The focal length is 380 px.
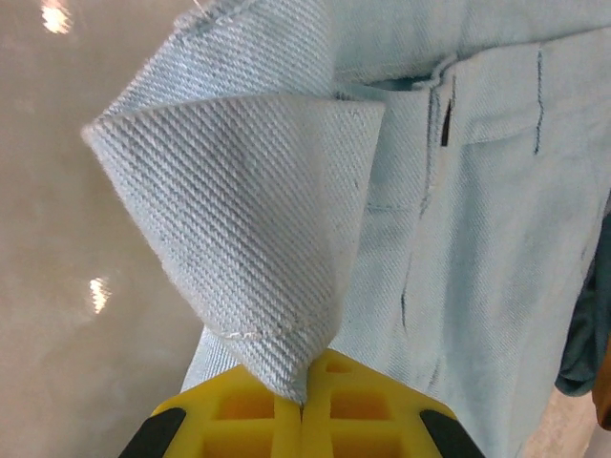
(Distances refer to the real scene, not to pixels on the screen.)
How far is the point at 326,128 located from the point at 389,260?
0.274 ft

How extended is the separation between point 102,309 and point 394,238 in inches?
4.18

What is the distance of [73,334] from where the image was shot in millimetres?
115

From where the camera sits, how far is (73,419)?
0.408 ft

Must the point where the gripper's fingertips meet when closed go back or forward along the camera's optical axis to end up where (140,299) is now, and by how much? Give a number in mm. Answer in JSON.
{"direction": "forward", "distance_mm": 30}

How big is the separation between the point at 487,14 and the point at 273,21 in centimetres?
12.6

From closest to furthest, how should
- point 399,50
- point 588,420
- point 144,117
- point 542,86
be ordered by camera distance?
point 144,117 → point 399,50 → point 542,86 → point 588,420

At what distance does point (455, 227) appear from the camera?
184 millimetres

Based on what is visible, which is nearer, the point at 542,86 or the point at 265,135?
the point at 265,135

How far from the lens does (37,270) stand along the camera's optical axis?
10.5cm

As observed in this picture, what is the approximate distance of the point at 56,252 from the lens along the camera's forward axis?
0.349 ft

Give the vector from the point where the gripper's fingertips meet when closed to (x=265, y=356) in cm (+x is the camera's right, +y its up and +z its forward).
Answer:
(-0.7, 1.0, -2.0)

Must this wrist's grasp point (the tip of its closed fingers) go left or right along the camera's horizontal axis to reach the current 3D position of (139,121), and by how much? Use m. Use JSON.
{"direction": "left", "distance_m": 0.028}

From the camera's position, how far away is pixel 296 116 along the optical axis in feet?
0.232

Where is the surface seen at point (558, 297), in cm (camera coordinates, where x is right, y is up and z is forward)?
(17.2, -4.3, 24.6)

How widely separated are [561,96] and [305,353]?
20.6 cm

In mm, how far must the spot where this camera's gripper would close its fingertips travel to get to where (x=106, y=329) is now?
69

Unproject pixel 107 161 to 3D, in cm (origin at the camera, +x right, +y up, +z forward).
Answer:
(-3.5, 1.3, 6.7)

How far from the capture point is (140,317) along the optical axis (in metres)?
0.126

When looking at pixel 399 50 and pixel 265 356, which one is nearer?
pixel 265 356

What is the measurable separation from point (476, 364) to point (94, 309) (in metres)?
0.198

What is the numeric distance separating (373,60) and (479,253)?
0.111 metres

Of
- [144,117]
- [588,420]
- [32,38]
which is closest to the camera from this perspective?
[144,117]

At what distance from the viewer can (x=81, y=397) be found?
4.85 inches

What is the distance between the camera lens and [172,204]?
2.67 inches

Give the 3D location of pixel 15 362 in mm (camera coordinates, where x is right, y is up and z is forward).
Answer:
(-84, -38, 109)

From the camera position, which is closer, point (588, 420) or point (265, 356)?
point (265, 356)
